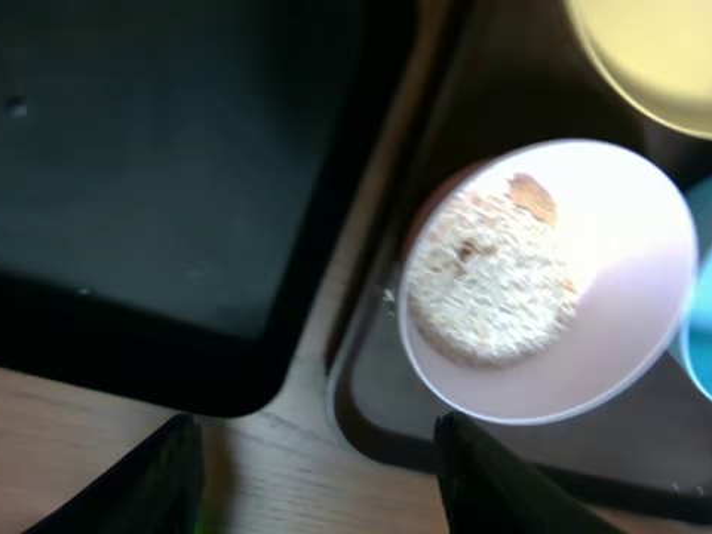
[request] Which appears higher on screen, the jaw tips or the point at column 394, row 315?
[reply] The point at column 394, row 315
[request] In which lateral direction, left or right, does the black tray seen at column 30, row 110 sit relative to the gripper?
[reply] Left
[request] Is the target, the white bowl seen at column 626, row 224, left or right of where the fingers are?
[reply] Right
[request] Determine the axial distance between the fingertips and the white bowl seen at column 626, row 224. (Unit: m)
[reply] 0.126m
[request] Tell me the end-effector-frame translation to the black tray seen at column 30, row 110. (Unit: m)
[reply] 0.115m to the left / 0.045m up / 0.131m forward
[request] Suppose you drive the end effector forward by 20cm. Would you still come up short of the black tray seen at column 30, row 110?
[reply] Nope
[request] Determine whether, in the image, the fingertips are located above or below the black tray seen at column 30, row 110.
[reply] Below
